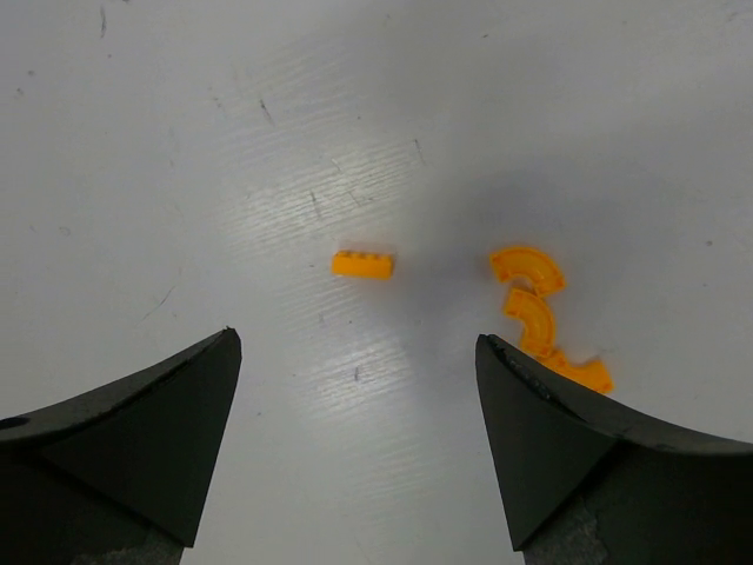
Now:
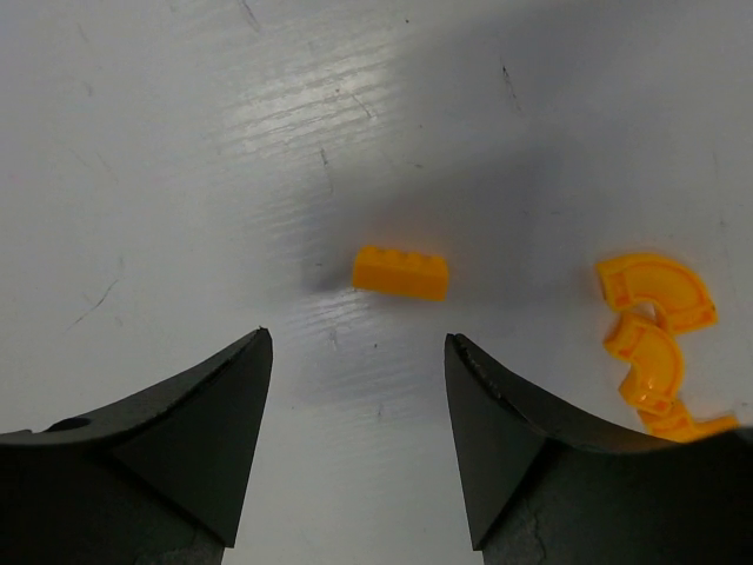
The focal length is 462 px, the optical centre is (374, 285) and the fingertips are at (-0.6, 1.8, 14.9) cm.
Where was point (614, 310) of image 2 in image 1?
[499, 282]
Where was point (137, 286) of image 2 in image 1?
[189, 288]
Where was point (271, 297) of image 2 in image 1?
[279, 290]
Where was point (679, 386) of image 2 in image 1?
[555, 336]
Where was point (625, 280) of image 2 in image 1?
[503, 262]
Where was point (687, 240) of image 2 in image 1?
[539, 235]
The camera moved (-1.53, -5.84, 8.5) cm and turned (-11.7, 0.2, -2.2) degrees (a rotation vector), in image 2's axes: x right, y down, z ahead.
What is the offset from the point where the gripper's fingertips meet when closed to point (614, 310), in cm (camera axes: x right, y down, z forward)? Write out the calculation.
In image 1: (499, 282)
Lens distortion: small
Corrected for the turn = (499, 282) rotated by (11.7, -0.2, 2.2) degrees = (502, 191)
Shift in y = 191 - 310 = -119 px
Pixels from centre = 191 - 285 = -94 px
Depth = (focal length * move down - pixels from centre * move ahead) / shift = (462 * (-5.84) - (-94) * 8.5) / (-119) = (-2698.08 - (-799)) / (-119) = -1899.08 / (-119) = 16.0 cm
Right of the camera = (x - centre x) * depth / focal length = (614 - 374) * 16.0 / 462 = 8.3 cm
Down from the camera = (y - centre y) * depth / focal length = (310 - 285) * 16.0 / 462 = 0.9 cm
Offset = (right, down, depth) - fingertips = (8.3, 0.9, 16.0) - (-0.6, 1.8, 14.9) = (8.9, -0.9, 1.1) cm
Between the fingers? no
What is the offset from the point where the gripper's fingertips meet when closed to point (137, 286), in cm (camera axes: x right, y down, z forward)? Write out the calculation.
In image 1: (189, 288)
Lens distortion: small
Corrected for the turn = (189, 288) rotated by (11.7, -0.2, 2.2) degrees = (185, 185)
Shift in y = 185 - 286 = -101 px
Pixels from centre = 185 - 285 = -100 px
Depth = (focal length * move down - pixels from centre * move ahead) / shift = (462 * (-5.84) - (-100) * 8.5) / (-101) = (-2698.08 - (-850)) / (-101) = -1848.08 / (-101) = 18.3 cm
Right of the camera = (x - centre x) * depth / focal length = (137 - 374) * 18.3 / 462 = -9.4 cm
Down from the camera = (y - centre y) * depth / focal length = (286 - 285) * 18.3 / 462 = 0.0 cm
Offset = (right, down, depth) - fingertips = (-9.4, 0.0, 18.3) - (-0.6, 1.8, 14.9) = (-8.8, -1.8, 3.4) cm
Between the fingers? no
